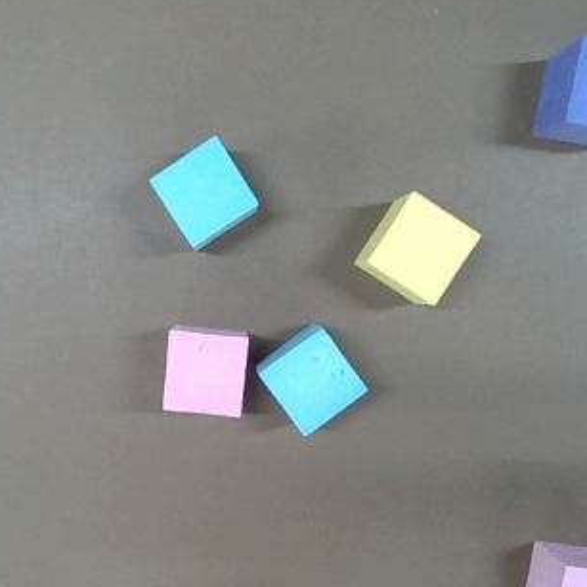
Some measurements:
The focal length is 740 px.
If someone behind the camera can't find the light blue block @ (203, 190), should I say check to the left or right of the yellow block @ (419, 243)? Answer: Left
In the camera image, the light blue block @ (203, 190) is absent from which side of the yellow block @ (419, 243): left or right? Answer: Right
